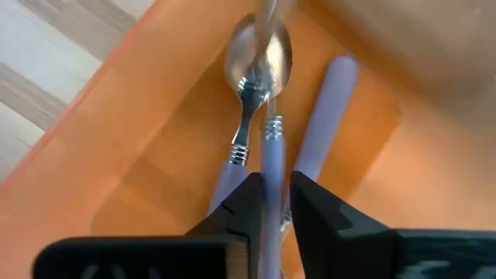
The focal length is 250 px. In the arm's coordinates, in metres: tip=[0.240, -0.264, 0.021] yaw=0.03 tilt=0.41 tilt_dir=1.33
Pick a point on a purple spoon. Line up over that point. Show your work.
Purple spoon: at (270, 147)
Going straight down, the gripper lands at: (275, 180)
Gap right in the image ≈ -0.002 m
Gap up in the image ≈ 0.015 m
Image right, in the arm's axes = (cos(yaw), sin(yaw)) = (cos(0.03), sin(0.03)) = (1.000, 0.030)
Image up, in the arm's axes = (-sin(yaw), cos(yaw)) = (-0.030, 1.000)
Move = gap right × image right + gap up × image up = -0.002 × (1.000, 0.030) + 0.015 × (-0.030, 1.000) = (-0.002, 0.015) m
New position = tip + move = (0.240, -0.264) + (-0.002, 0.015) = (0.238, -0.249) m
Distance to move = √((-0.002)² + 0.015²) = 0.015 m
Lined up before moving (within 0.02 m)? 0.015 < 0.02, so yes
